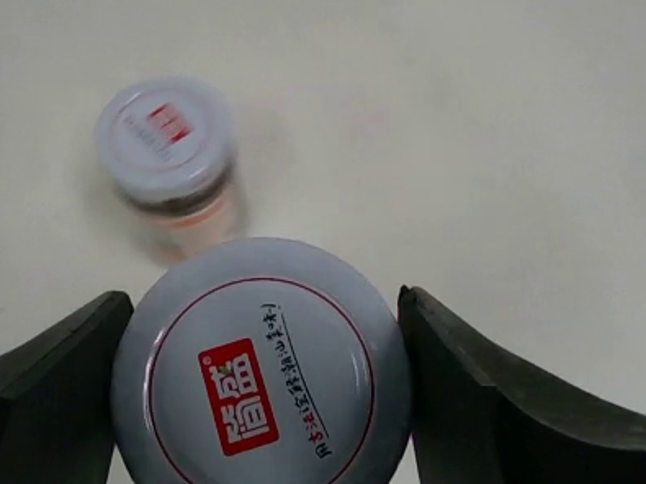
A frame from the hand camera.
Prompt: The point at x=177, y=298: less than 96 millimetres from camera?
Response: No.

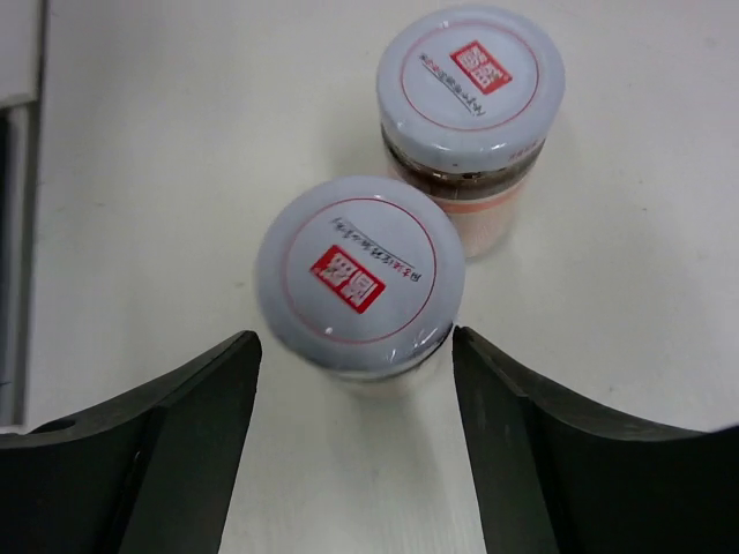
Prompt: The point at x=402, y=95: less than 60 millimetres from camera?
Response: No.

